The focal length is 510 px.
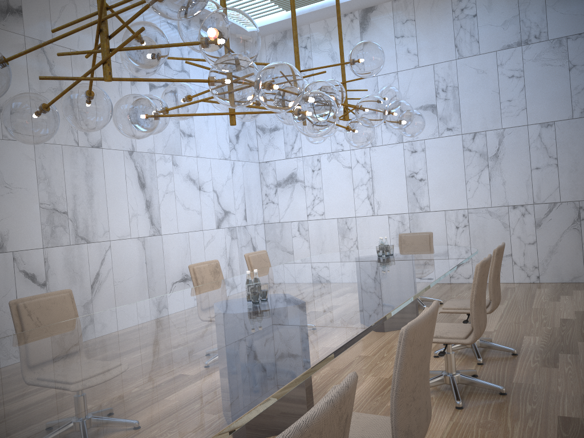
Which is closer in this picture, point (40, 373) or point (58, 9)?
point (40, 373)

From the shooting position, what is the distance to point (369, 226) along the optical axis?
30.5ft

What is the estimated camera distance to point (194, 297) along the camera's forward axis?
154 inches

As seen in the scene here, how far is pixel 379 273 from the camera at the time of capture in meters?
4.43

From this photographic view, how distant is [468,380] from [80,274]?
4.80 meters

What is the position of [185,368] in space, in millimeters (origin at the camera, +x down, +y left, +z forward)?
(604, 431, 2050)

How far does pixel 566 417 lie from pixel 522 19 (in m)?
6.73

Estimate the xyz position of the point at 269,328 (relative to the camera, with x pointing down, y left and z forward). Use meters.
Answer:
(0.57, 0.12, 2.63)

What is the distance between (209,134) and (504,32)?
514 centimetres

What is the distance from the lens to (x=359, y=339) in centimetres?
235

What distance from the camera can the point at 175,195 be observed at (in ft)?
26.4

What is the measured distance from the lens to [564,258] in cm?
782

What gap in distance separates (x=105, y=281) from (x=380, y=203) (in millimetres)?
4892

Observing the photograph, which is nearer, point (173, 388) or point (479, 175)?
point (173, 388)

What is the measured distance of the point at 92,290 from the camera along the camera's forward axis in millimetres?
6526

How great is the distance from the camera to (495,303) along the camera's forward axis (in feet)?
14.4

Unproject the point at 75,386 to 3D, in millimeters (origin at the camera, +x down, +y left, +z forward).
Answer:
(638, 823, 1922)

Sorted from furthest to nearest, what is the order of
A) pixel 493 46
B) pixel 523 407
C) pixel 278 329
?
pixel 493 46 → pixel 523 407 → pixel 278 329

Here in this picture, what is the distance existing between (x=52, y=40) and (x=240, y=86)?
3.01ft

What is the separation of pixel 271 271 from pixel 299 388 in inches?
82.0

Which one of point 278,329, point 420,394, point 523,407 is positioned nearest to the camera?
point 420,394

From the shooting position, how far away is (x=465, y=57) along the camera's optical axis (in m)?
8.36

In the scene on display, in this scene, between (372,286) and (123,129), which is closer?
(123,129)
